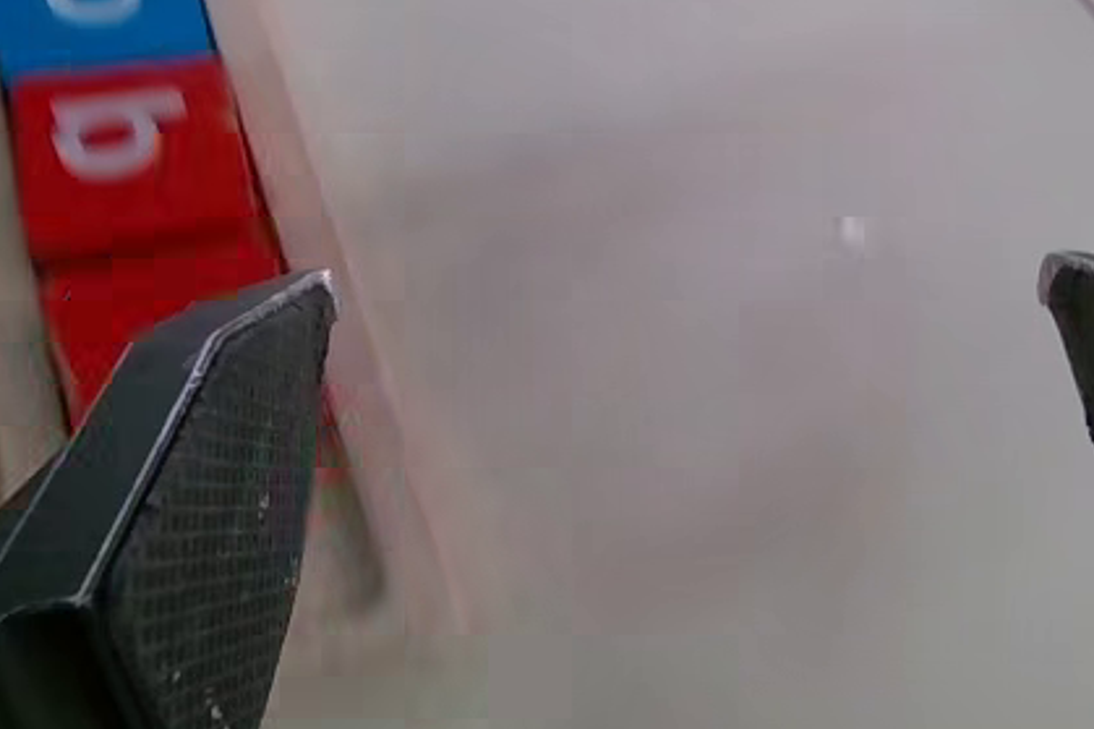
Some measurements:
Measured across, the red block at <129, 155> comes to 0.032 m.
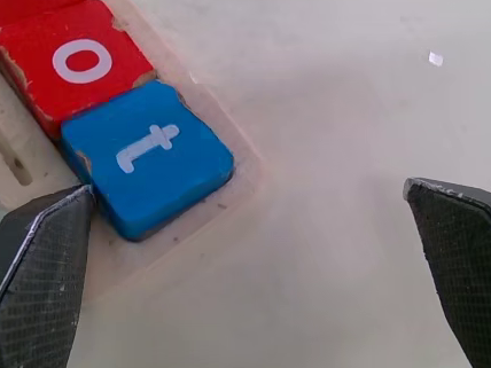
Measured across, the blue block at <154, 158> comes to 0.030 m.
